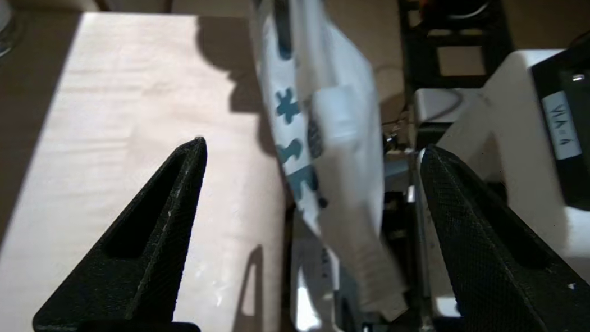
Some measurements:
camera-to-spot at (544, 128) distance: 0.213 m
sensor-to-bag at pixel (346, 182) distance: 0.124 m
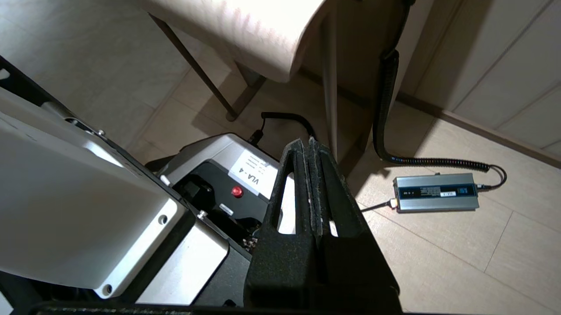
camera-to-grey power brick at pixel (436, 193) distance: 0.824 m
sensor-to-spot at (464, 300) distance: 0.782 m
